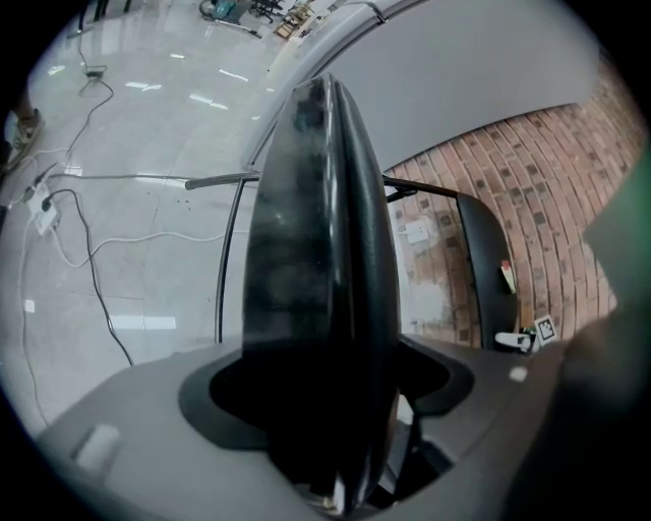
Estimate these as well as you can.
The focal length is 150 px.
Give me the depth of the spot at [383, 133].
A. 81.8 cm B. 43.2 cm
B
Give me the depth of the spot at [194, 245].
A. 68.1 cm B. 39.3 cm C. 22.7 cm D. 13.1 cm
B
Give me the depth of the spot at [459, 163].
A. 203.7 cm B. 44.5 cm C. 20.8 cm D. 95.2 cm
B
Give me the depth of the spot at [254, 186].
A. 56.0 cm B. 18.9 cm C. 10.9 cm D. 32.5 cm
A
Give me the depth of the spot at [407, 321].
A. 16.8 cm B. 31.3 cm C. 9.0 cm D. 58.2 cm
D
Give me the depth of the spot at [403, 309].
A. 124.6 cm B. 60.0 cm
B
